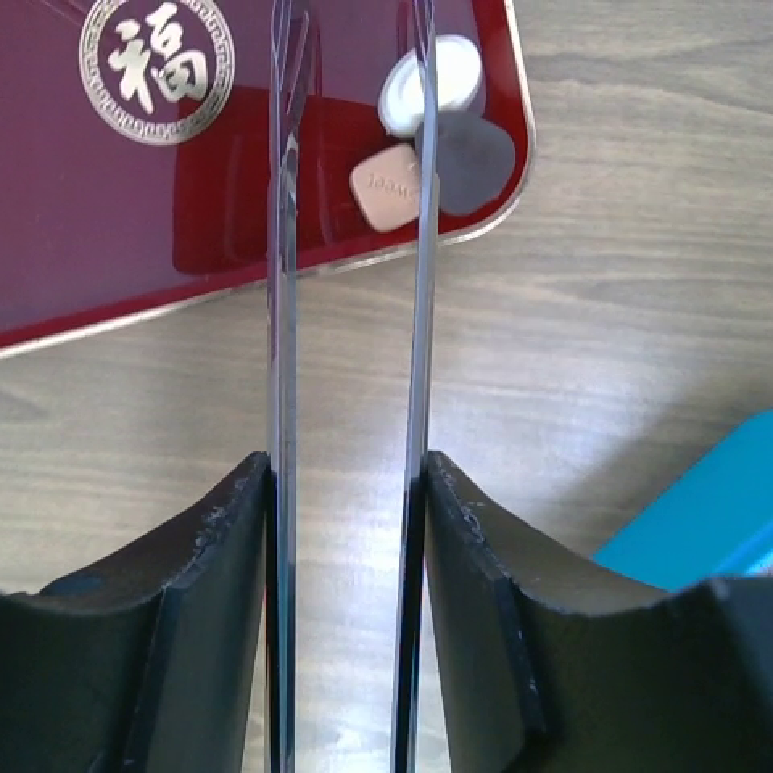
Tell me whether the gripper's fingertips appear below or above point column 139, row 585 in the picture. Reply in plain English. In the picture, the gripper's fingertips are above point column 139, row 585.
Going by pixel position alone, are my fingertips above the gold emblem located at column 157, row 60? No.
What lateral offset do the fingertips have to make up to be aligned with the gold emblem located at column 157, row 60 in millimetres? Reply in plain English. It comes to 67 mm left.
